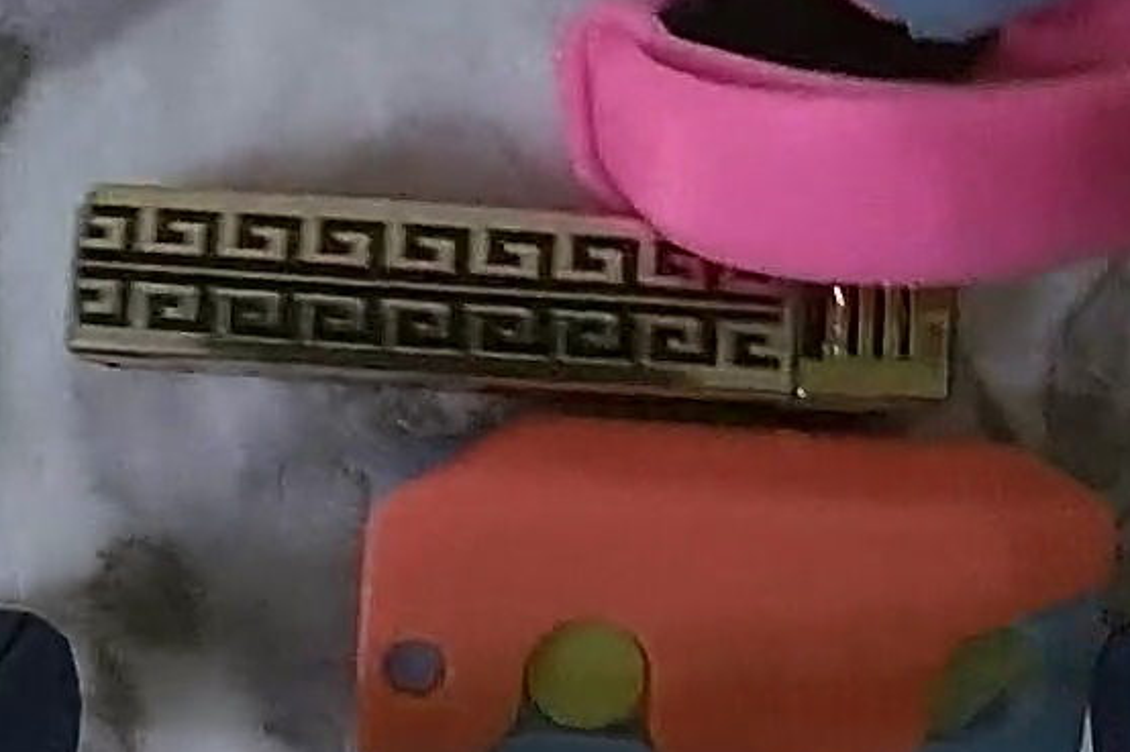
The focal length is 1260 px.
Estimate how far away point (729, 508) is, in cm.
10.6
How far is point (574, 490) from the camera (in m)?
0.105
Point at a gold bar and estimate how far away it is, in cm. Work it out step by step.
Position in the image: (466, 290)
Edges: (72, 267), (956, 334)
Apparent size = sqrt((956 - 72)**2 + (334 - 267)**2) = 887 px
Real size ~ 8.0 cm
Depth = focal length * real size / apparent size = 1260 * 8.0 / 887 = 11.4 cm
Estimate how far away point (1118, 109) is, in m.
0.090
